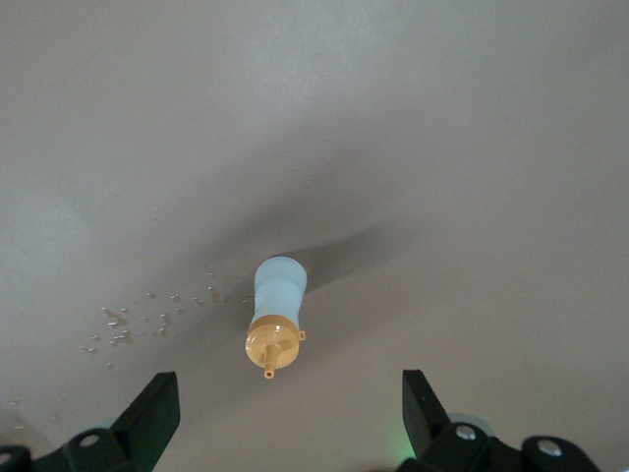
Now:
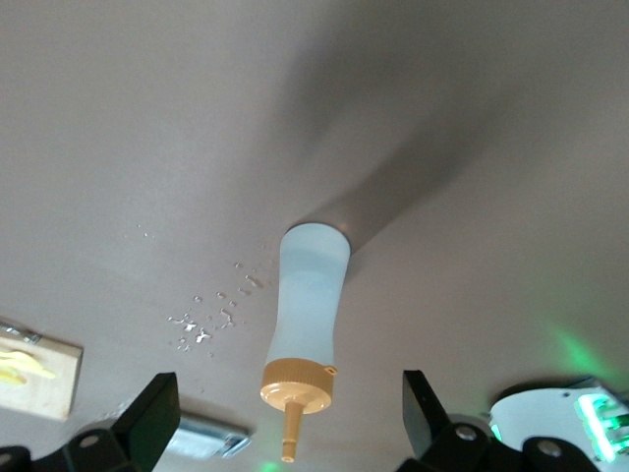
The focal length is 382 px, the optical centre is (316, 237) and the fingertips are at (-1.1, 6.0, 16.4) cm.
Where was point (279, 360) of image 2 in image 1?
[267, 315]
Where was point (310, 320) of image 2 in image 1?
[286, 302]
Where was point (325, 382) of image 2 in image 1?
[298, 339]
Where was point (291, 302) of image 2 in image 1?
[269, 292]
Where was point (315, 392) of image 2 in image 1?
[293, 341]
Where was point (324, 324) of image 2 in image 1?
[294, 308]
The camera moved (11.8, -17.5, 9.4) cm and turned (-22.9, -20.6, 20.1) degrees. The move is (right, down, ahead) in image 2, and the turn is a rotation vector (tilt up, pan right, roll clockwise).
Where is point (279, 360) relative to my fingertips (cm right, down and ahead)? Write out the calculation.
In image 1: (267, 315)
Lens distortion: small
Corrected for the turn = (267, 315) rotated by (22.9, 20.6, -20.1) degrees = (408, 149)
Disparity in y = 149 - 360 = -211 px
Pixels from centre = 149 - 237 = -88 px
Depth = (focal length · move down - pixels from centre · move ahead) / disparity = (382 · (-17.5) - (-88) · 9.4) / (-211) = (-6685 - (-827.2)) / (-211) = -5857.8 / (-211) = 27.8 cm
Right of the camera = (x - centre x) · depth / focal length = (279 - 316) · 27.8 / 382 = -2.7 cm
Down from the camera = (y - centre y) · depth / focal length = (360 - 237) · 27.8 / 382 = 9.0 cm
From the fingertips = (right, down, depth) - fingertips = (-2.7, 9.0, 27.8) - (-1.1, 6.0, 16.4) = (-1.6, 3.0, 11.4) cm
Is that point where the fingertips would close? no
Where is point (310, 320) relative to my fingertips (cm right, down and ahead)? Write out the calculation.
In image 1: (286, 302)
Lens distortion: small
Corrected for the turn = (286, 302) rotated by (22.9, 20.6, -20.1) degrees = (424, 129)
Disparity in y = 129 - 320 = -191 px
Pixels from centre = 129 - 237 = -108 px
Depth = (focal length · move down - pixels from centre · move ahead) / disparity = (382 · (-17.5) - (-108) · 9.4) / (-191) = (-6685 - (-1015.2)) / (-191) = -5669.8 / (-191) = 29.7 cm
Right of the camera = (x - centre x) · depth / focal length = (310 - 316) · 29.7 / 382 = -0.5 cm
Down from the camera = (y - centre y) · depth / focal length = (320 - 237) · 29.7 / 382 = 6.5 cm
From the fingertips = (right, down, depth) - fingertips = (-0.5, 6.5, 29.7) - (-1.1, 6.0, 16.4) = (0.6, 0.5, 13.3) cm
Is that point where the fingertips would close? no
